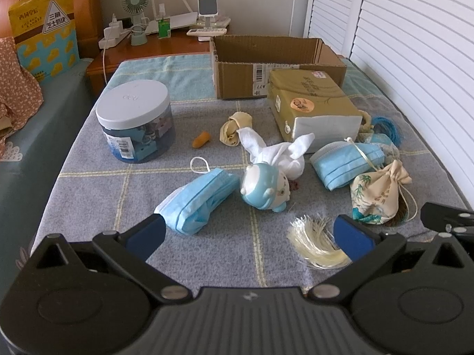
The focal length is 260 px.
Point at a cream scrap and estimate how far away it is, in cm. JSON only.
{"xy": [234, 128], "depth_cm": 32.8}
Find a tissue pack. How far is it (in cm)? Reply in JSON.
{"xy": [313, 109], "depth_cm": 30.7}
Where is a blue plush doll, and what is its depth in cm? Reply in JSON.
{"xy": [265, 187], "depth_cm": 24.2}
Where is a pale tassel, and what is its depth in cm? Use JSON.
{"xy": [313, 242], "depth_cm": 22.9}
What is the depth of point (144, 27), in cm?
78.4
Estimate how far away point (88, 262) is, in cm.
7.7
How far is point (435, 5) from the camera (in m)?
0.300
